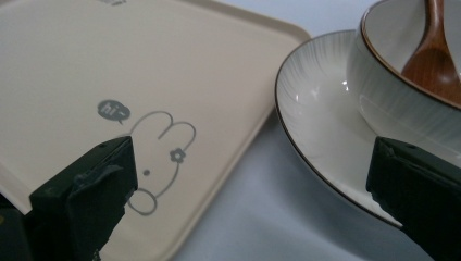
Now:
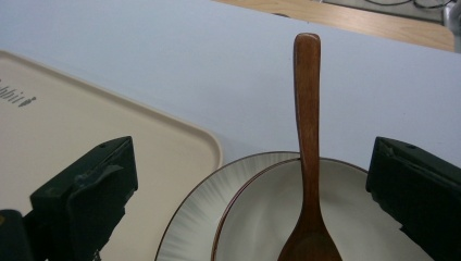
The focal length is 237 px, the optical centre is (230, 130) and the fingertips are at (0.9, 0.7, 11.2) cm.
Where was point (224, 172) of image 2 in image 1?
[320, 42]
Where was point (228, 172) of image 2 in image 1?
[325, 42]
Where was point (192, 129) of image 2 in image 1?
[278, 25]
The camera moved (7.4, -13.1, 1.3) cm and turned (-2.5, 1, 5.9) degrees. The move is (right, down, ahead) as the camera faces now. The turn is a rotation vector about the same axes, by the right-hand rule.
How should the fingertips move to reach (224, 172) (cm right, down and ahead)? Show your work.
Same point in image 1: (320, 42)
Lens distortion: small
With the camera's turn undone = (320, 42) rotated by (2.5, -1, -5.9) degrees = (307, 22)
Parallax in y = 22 - 172 = -150 px
Pixels from centre = 22 - 130 = -108 px
Depth = (focal length * move down - pixels from centre * move ahead) / parallax = (237 * (-13.1) - (-108) * 1.3) / (-150) = (-3104.7 - (-140.4)) / (-150) = -2964.3 / (-150) = 19.8 cm
Right of the camera = (x - centre x) * depth / focal length = (224 - 230) * 19.8 / 237 = -0.5 cm
Down from the camera = (y - centre y) * depth / focal length = (172 - 130) * 19.8 / 237 = 3.5 cm
Offset = (right, down, depth) - fingertips = (-0.5, 3.5, 19.8) - (0.9, 0.7, 11.2) = (-1.4, 2.8, 8.6) cm
Between the fingers? no
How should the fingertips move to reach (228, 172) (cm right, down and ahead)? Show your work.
Same point in image 1: (325, 42)
Lens distortion: small
With the camera's turn undone = (325, 42) rotated by (2.5, -1, -5.9) degrees = (312, 21)
Parallax in y = 21 - 172 = -151 px
Pixels from centre = 21 - 130 = -109 px
Depth = (focal length * move down - pixels from centre * move ahead) / parallax = (237 * (-13.1) - (-109) * 1.3) / (-151) = (-3104.7 - (-141.7)) / (-151) = -2963 / (-151) = 19.6 cm
Right of the camera = (x - centre x) * depth / focal length = (228 - 230) * 19.6 / 237 = -0.2 cm
Down from the camera = (y - centre y) * depth / focal length = (172 - 130) * 19.6 / 237 = 3.5 cm
Offset = (right, down, depth) - fingertips = (-0.2, 3.5, 19.6) - (0.9, 0.7, 11.2) = (-1.1, 2.8, 8.4) cm
Between the fingers? no
